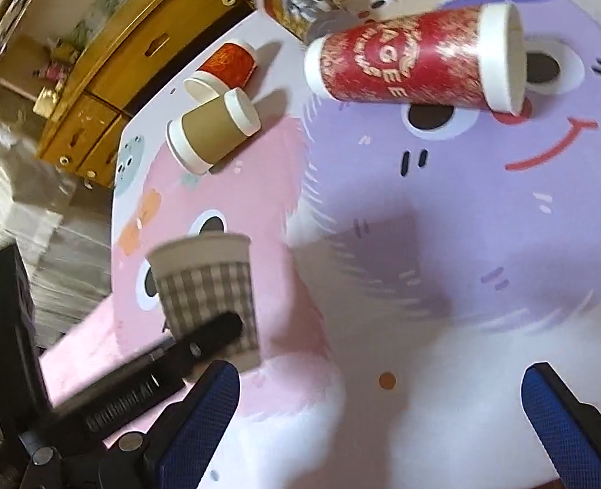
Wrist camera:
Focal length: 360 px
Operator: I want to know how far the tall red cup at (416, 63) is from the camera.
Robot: 22 centimeters
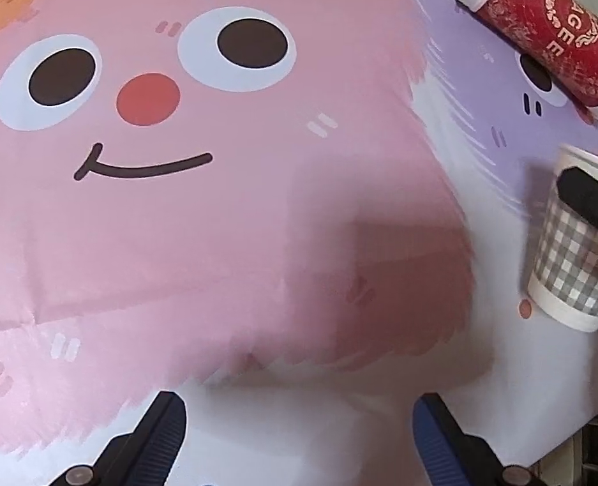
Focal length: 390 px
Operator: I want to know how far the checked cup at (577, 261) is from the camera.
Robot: 16 centimeters
